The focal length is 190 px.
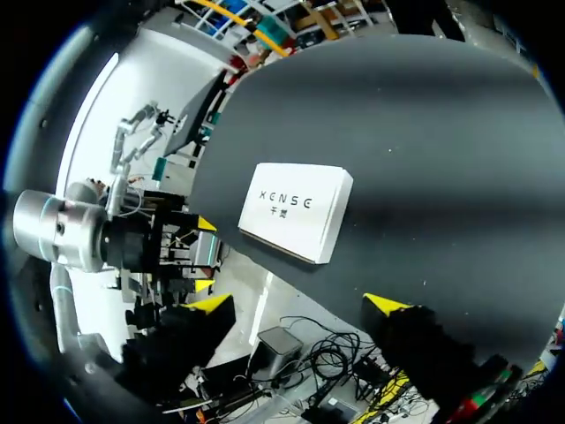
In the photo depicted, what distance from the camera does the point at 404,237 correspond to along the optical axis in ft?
0.743

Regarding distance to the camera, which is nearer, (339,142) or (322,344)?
(339,142)

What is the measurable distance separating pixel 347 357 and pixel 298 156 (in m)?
1.017

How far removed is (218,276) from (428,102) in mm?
2111

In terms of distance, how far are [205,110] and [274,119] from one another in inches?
40.85

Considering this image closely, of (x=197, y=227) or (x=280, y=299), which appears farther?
(x=280, y=299)

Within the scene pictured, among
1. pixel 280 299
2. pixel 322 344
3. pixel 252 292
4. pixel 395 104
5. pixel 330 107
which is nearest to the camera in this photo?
pixel 395 104

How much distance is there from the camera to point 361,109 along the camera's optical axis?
0.288 m

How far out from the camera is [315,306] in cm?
100.9

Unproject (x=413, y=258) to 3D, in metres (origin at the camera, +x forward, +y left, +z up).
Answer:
(0.214, -0.162, -0.044)

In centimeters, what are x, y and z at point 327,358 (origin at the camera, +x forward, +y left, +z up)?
(86.3, -18.4, -76.3)

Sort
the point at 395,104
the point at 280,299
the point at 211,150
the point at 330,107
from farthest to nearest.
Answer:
the point at 280,299
the point at 211,150
the point at 330,107
the point at 395,104

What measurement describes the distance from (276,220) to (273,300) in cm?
117.2

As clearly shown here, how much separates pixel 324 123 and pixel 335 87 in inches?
4.49

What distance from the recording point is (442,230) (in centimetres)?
19.2

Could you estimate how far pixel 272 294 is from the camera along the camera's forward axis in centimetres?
134.5

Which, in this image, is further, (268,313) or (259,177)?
(268,313)

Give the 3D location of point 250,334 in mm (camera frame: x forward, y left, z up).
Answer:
(1448, 411, -985)

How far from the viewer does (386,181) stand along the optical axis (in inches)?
9.91

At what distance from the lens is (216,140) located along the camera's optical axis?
65.2cm

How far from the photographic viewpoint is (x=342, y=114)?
1.025 ft

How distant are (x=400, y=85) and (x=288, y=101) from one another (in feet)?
0.970

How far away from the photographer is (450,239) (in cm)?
18.4
